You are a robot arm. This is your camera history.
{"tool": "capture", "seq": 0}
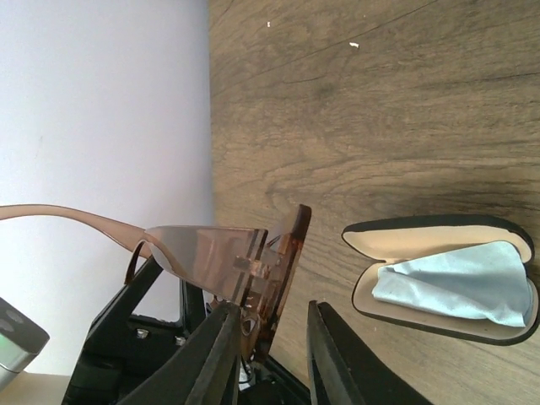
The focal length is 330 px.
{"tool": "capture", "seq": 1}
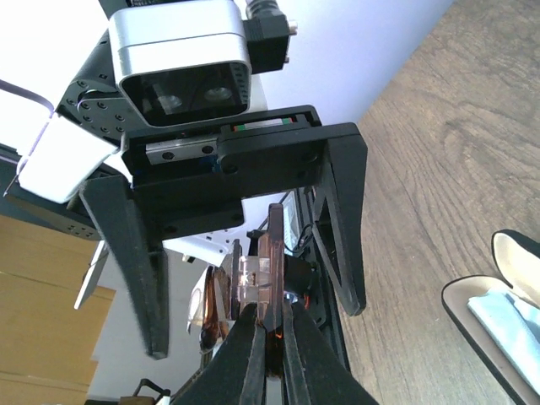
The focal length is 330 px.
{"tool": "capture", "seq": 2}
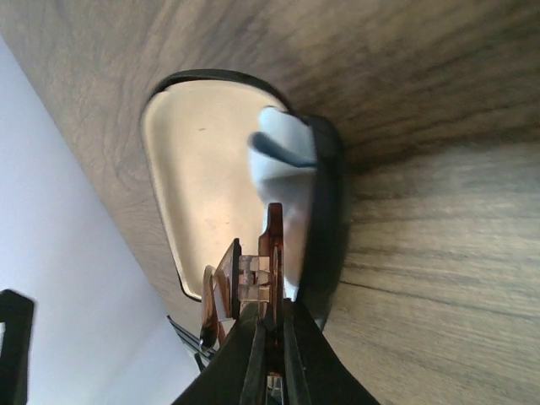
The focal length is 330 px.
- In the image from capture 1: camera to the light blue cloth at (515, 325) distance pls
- About 261 millimetres.
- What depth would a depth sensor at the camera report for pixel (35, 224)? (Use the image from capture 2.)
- It's 569 millimetres away.
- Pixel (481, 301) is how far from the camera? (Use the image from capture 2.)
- The depth is 112 millimetres.
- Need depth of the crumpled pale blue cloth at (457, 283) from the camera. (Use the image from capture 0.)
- The camera is 274 millimetres from the crumpled pale blue cloth at (457, 283).
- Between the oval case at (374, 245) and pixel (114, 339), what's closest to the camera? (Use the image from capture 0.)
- Going with pixel (114, 339).
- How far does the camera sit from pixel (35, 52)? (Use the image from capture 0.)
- Close to 558 millimetres.
